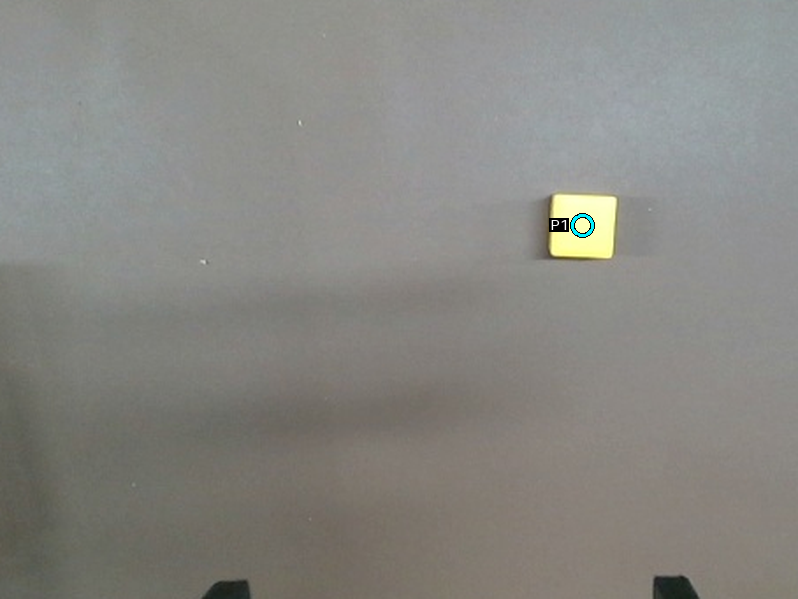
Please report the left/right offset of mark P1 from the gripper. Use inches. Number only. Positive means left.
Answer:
-3.3
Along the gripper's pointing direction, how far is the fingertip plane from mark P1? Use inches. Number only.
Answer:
16.0
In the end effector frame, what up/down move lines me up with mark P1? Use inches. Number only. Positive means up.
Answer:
4.3
